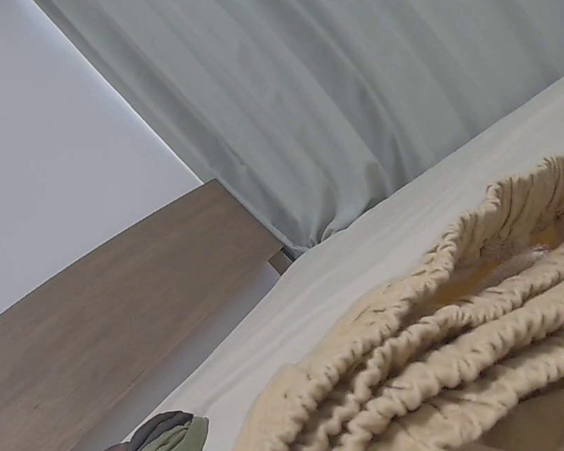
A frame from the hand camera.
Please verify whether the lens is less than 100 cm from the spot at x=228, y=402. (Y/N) Y.
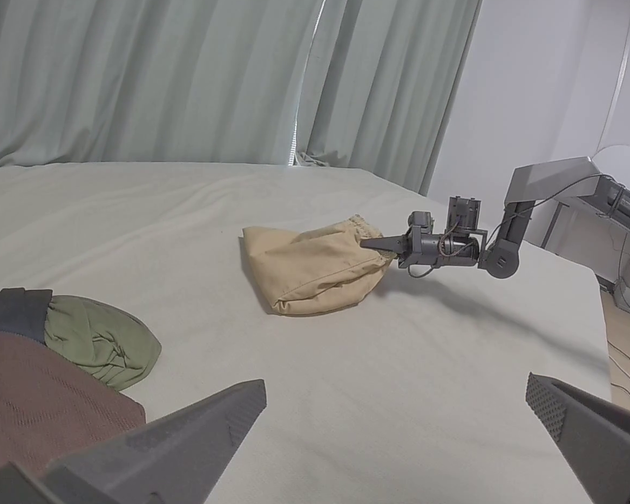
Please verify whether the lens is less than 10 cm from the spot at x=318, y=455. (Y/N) N.
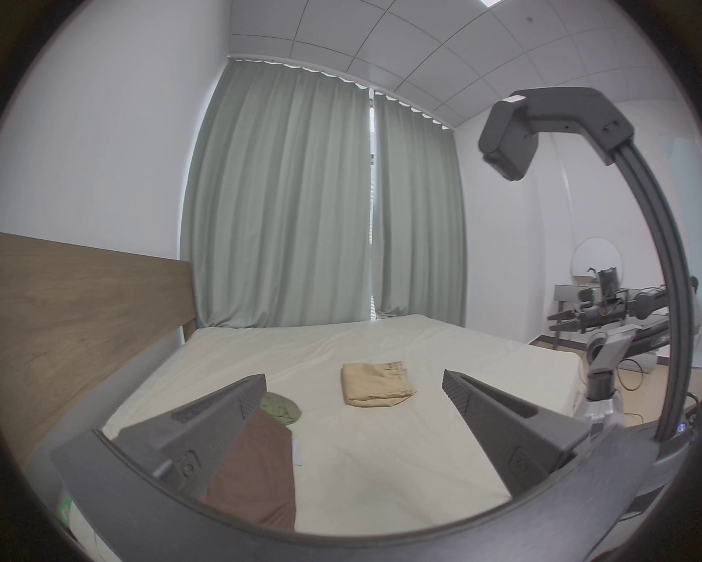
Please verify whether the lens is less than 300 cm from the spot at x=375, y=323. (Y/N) Y.
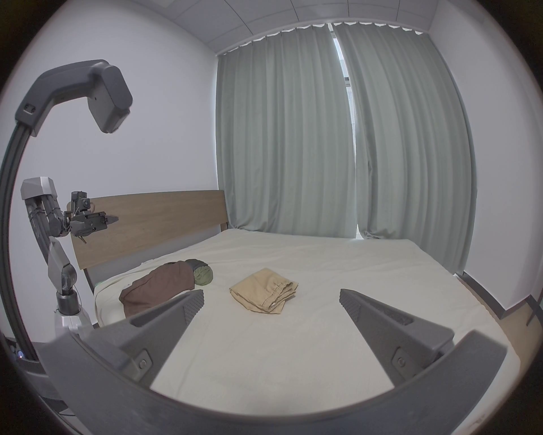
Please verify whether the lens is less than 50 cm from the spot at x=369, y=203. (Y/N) N.
